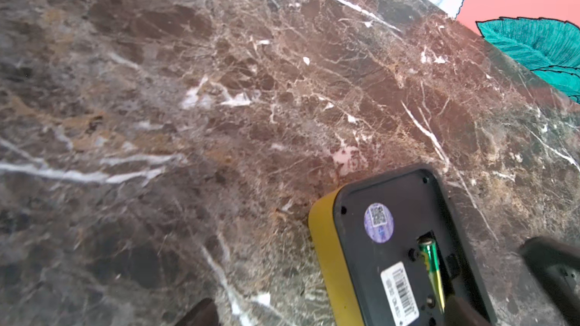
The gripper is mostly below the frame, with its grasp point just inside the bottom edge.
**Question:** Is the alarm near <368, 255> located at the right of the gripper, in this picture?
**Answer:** yes

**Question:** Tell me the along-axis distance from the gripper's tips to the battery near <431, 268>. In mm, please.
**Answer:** 64 mm

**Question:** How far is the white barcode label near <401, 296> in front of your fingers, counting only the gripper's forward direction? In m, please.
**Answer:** 0.045 m

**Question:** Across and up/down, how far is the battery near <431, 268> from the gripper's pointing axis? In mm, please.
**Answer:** 69 mm right; 49 mm down

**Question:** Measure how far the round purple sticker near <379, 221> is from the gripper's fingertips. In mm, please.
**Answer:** 79 mm

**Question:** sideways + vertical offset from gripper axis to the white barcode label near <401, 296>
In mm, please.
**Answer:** 45 mm right; 51 mm down

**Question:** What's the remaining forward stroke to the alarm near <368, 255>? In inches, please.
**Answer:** 2.1 in

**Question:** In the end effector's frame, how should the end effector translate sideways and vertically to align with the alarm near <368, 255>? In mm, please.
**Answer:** 24 mm right; 28 mm down

